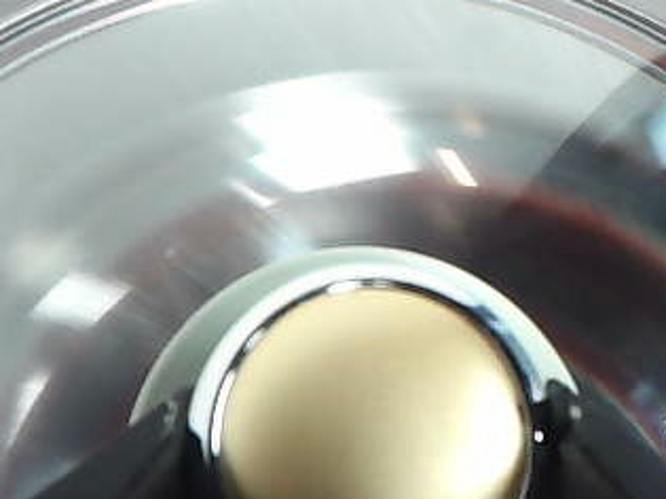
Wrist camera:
pixel [561, 273] camera distance:
19.5cm
3D distance between pixel [561, 273] and pixel [451, 316]:
8.4cm
estimated 3D distance, pixel [508, 447] to pixel [629, 244]:
9.4cm
pixel [75, 447] distance from viewpoint:
21.0cm
camera depth of pixel [629, 244]:
19.3cm
measured depth of pixel [508, 447]:
11.1cm
